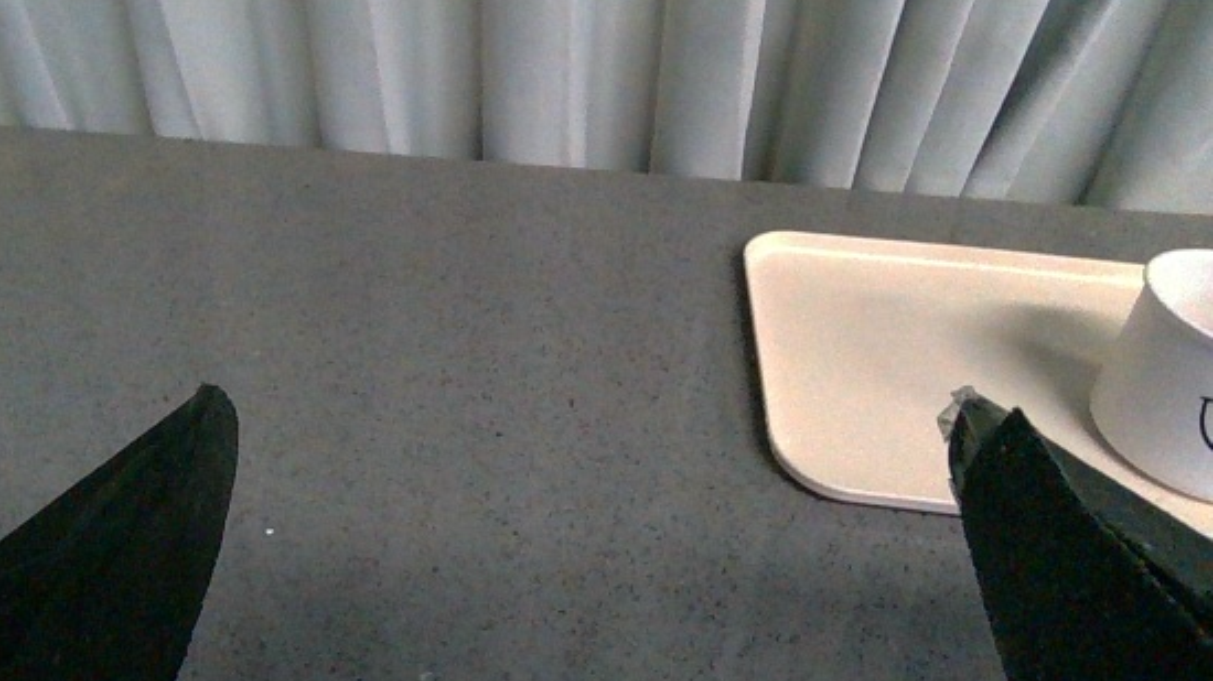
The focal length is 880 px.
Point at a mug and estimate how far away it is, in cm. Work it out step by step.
Location: (1163, 364)
Endpoints: (1151, 261), (1151, 479)
Apparent size = 479 - 261 = 218 px
Physical size ≈ 9.9 cm
Distance from the camera = focal length × physical size / apparent size = 880 × 9.9 / 218 = 40.0 cm
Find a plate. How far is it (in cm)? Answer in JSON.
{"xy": [905, 355], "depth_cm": 48.5}
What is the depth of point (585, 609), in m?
0.343
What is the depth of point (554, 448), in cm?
41.8
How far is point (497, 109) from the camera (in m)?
0.660
